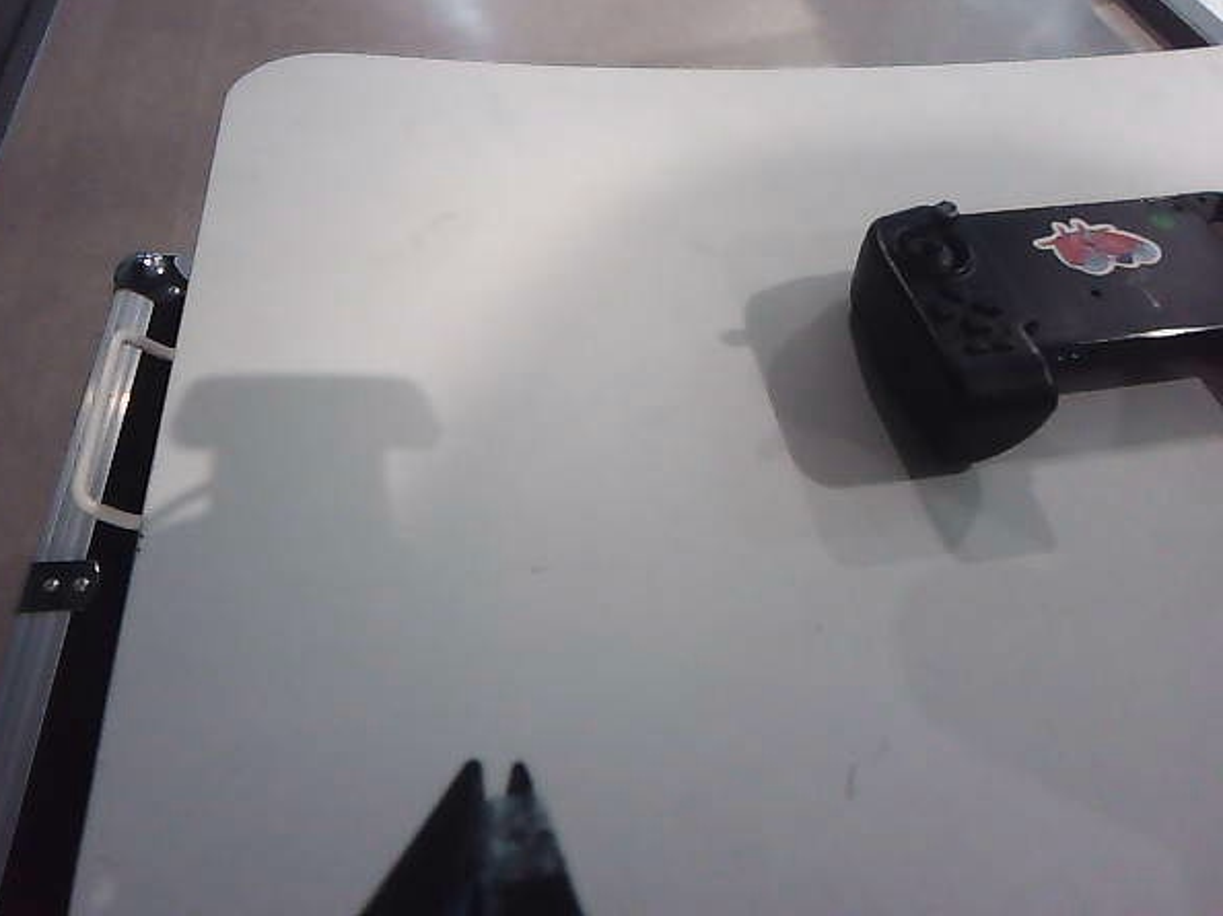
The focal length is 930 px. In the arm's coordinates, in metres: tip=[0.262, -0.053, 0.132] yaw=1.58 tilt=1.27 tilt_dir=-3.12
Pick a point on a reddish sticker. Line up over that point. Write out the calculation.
Reddish sticker: pixel (1102, 248)
Going straight down, the gripper lands: below the picture
Error right in the picture: about 0.217 m
Error up in the picture: about 0.285 m
Picture right, in the arm's axes = (cos(yaw), sin(yaw)) = (cos(1.58), sin(1.58)) = (-0.009, 1.000)
Picture up, in the arm's axes = (-sin(yaw), cos(yaw)) = (-1.000, -0.009)
Move = error right * picture right + error up * picture up = 0.217 * (-0.009, 1.000) + 0.285 * (-1.000, -0.009) = (-0.287, 0.214) m
New position = tip + move = (0.262, -0.053) + (-0.287, 0.214) = (-0.025, 0.161) m
Length of the move = sqrt((-0.287)^2 + 0.214^2) = 0.358 m
Already lined up (within 0.02 m)? 0.358 >= 0.02, so no
